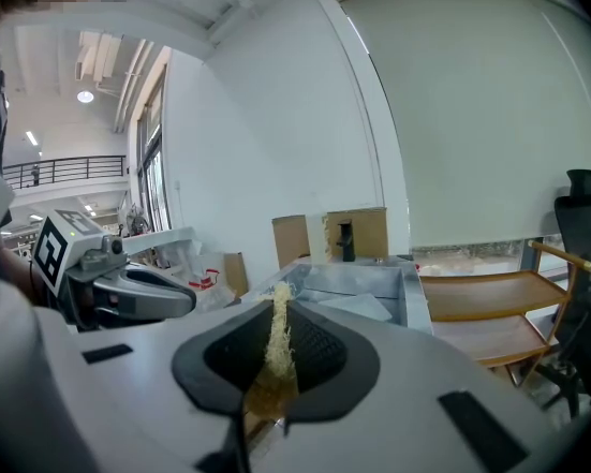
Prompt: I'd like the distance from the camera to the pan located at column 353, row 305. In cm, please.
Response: 57.3 centimeters.

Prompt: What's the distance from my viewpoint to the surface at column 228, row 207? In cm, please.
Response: 115.3 centimeters.

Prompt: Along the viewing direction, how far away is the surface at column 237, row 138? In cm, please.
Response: 97.9 centimeters.

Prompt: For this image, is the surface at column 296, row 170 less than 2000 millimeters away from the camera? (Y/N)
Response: Y.

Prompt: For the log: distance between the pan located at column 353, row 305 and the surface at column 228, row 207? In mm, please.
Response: 1041 millimeters.

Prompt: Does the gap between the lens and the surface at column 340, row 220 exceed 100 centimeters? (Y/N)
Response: N.

